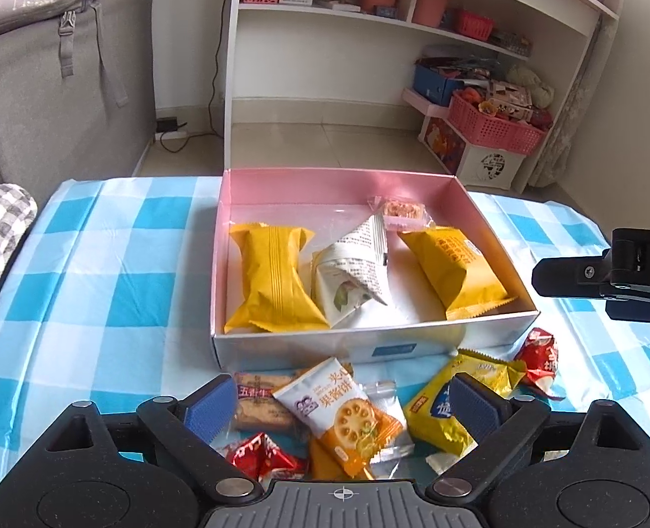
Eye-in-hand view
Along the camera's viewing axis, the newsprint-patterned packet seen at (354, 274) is 25.9 centimetres out.
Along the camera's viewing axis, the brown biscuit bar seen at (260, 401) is 22.0 centimetres out.
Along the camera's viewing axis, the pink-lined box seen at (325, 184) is 38.2 centimetres out.
